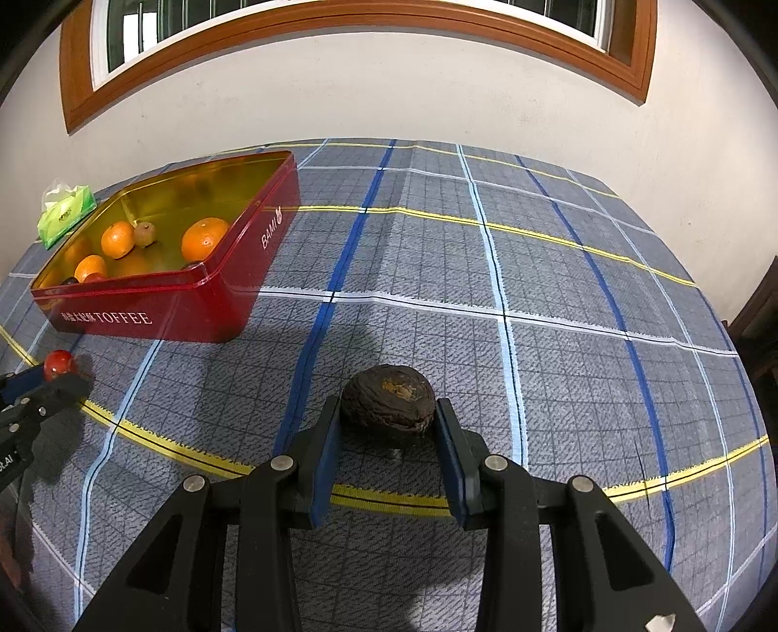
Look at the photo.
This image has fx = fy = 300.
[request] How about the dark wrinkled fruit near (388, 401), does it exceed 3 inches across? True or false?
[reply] False.
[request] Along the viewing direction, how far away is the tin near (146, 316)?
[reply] Depth: 5 inches.
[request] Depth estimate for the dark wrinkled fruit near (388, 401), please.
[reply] The camera is 4 inches from the dark wrinkled fruit near (388, 401).
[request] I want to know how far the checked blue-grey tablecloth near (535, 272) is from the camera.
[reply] 8 inches.
